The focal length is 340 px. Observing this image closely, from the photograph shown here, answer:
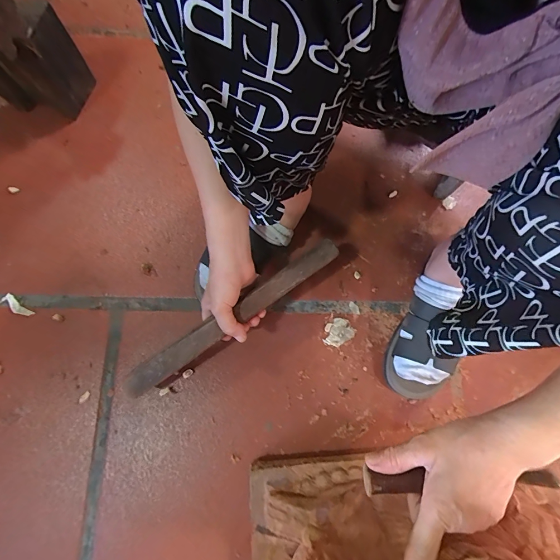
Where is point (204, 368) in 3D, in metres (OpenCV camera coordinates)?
(-0.112, 0.132, 0.499)

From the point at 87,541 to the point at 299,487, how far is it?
286mm

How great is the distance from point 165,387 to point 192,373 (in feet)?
0.138

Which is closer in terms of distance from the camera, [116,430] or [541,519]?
[541,519]

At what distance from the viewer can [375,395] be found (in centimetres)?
49.5

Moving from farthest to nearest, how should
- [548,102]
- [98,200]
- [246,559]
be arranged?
[98,200], [246,559], [548,102]

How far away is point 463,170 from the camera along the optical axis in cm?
21.1

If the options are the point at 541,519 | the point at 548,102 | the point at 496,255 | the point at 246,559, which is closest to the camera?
the point at 548,102

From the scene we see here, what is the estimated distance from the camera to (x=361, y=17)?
6.15 inches

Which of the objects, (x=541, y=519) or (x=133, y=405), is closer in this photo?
(x=541, y=519)

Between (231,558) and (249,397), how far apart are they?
0.202 meters

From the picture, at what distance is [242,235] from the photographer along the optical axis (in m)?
0.406

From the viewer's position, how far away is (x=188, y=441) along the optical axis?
1.561 feet

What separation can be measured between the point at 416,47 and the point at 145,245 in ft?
1.519

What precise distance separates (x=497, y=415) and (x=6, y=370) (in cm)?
60.7

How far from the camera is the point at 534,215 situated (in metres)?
0.196

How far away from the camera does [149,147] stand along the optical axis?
1.977 ft

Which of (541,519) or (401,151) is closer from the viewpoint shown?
(541,519)

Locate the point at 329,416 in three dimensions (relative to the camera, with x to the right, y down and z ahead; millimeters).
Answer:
(72, 197, 488)

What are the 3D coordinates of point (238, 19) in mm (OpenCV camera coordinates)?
(-18, -110, 143)

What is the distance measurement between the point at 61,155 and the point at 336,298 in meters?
0.514

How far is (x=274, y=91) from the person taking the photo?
17.9cm

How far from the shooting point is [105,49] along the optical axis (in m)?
0.618
